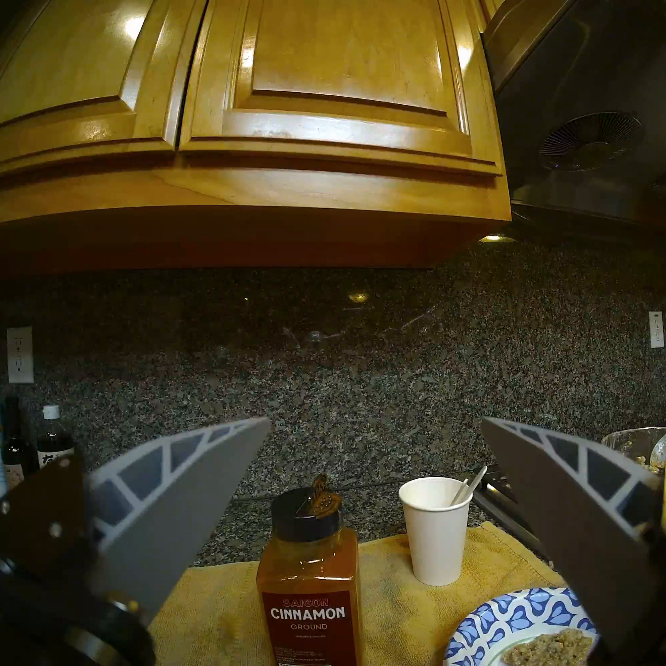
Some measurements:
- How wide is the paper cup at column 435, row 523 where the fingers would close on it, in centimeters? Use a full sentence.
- The paper cup at column 435, row 523 is approximately 6.8 cm in width.
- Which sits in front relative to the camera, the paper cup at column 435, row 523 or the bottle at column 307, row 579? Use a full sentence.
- Comparing how far the paper cup at column 435, row 523 and the bottle at column 307, row 579 are from the camera, the nearer is the bottle.
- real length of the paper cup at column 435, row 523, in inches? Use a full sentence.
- Lengthwise, the paper cup at column 435, row 523 comes in at around 5.0 in.
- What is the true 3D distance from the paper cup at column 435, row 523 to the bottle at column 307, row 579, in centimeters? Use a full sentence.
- Measured point to point, the paper cup at column 435, row 523 and the bottle at column 307, row 579 are 17.6 cm apart.
